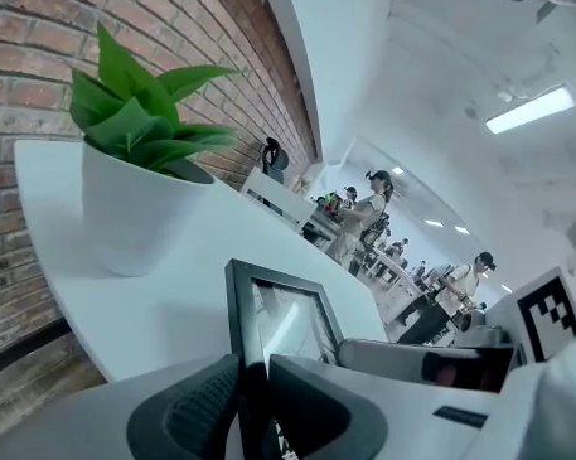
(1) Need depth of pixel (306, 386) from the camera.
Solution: 6.9 centimetres.
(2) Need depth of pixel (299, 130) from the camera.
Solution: 168.1 centimetres.
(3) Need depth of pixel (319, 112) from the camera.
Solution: 138.4 centimetres.
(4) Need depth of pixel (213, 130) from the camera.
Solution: 12.7 centimetres.
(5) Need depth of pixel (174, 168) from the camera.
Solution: 16.8 centimetres.
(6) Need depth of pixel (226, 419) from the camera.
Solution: 6.8 centimetres.
